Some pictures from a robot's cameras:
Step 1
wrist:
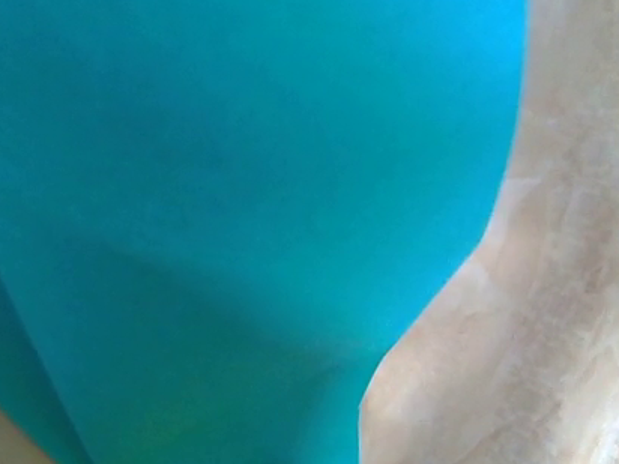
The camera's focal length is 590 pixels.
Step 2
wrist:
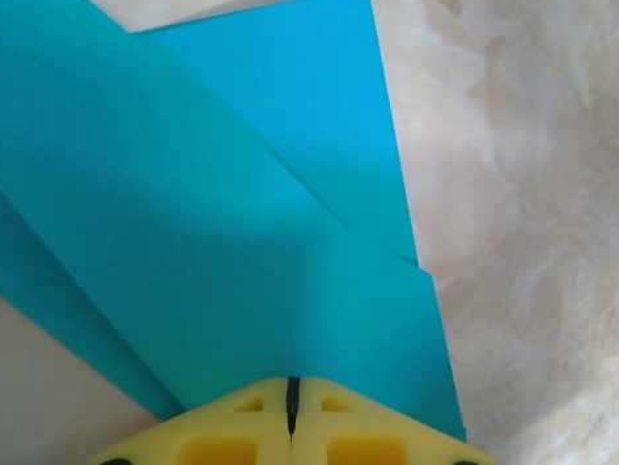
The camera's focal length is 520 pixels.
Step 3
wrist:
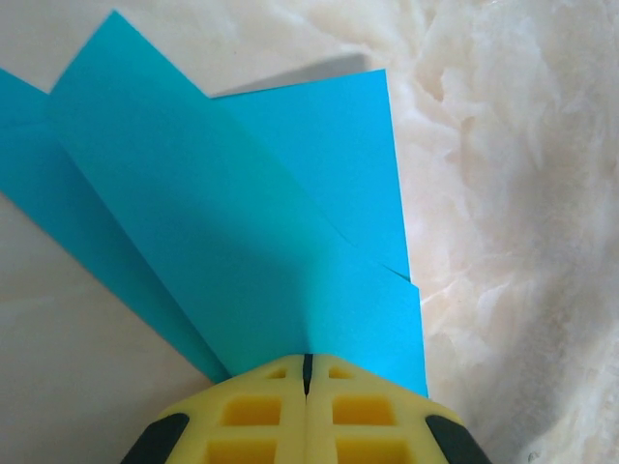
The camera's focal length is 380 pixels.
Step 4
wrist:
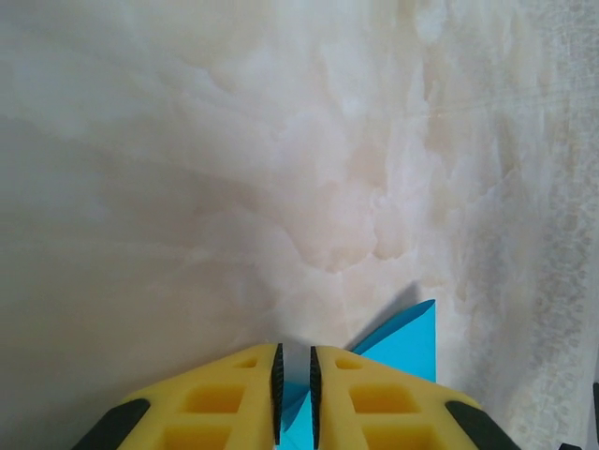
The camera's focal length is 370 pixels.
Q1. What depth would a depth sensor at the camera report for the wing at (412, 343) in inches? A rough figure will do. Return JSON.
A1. {"answer_in": 5}

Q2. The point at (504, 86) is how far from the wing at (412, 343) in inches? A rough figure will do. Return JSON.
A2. {"answer_in": 6}

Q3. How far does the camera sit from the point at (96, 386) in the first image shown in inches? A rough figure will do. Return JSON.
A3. {"answer_in": 3}

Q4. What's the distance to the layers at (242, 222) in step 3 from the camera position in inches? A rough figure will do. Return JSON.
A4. {"answer_in": 3}

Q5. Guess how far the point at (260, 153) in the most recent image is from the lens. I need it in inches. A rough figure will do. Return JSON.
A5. {"answer_in": 4}

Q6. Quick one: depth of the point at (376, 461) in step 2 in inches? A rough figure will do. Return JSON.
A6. {"answer_in": 3}

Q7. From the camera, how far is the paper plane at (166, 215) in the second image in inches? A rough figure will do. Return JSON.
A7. {"answer_in": 3}

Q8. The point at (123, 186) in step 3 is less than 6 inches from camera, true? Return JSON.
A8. {"answer": true}

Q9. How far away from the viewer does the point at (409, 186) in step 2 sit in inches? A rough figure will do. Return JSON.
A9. {"answer_in": 4}

